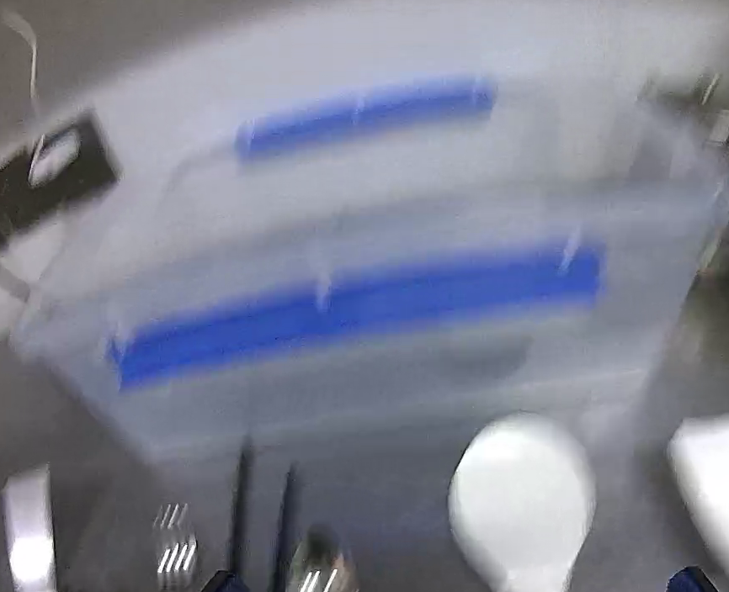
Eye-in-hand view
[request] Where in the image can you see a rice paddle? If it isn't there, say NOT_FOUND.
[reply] x=530, y=516
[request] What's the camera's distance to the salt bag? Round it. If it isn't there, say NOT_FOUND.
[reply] NOT_FOUND
